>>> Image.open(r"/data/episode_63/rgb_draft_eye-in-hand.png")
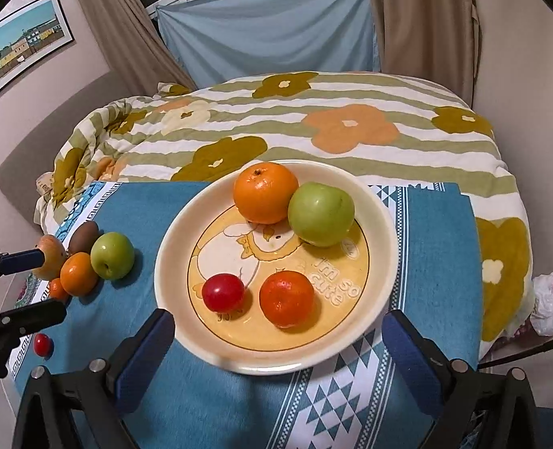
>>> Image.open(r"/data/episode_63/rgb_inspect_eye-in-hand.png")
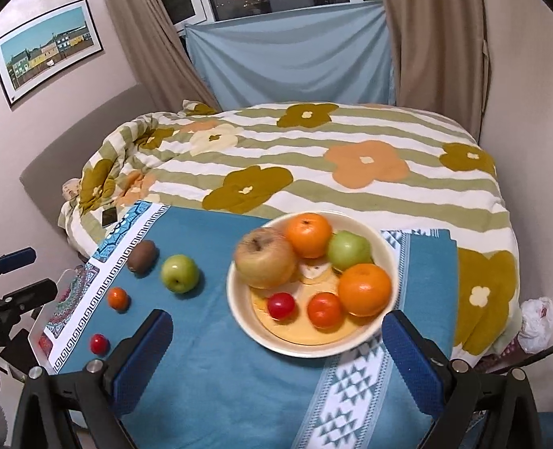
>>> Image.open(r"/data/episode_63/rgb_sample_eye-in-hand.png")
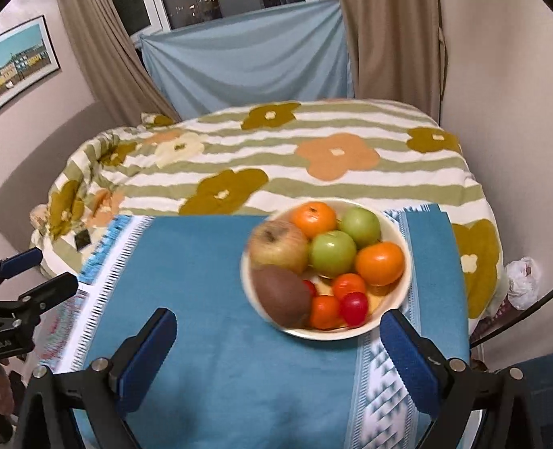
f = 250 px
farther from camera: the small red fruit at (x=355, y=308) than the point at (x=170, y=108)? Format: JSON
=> {"answer": false}
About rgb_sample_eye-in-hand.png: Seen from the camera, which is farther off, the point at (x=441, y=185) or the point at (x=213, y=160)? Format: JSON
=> {"answer": "point at (x=213, y=160)"}
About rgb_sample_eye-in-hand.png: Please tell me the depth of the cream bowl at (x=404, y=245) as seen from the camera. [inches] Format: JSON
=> {"answer_in": 10.6}
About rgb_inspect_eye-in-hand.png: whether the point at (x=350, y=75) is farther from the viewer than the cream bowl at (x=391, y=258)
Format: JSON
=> {"answer": true}
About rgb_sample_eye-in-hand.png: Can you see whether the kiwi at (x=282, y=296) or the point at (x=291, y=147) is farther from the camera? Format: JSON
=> {"answer": "point at (x=291, y=147)"}
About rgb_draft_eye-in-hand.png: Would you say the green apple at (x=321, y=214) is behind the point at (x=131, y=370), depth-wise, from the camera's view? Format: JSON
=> {"answer": true}
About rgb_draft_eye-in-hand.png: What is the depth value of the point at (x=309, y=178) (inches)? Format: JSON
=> {"answer_in": 9.6}
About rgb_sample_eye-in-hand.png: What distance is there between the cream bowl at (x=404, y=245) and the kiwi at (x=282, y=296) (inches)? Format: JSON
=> {"answer_in": 6.3}
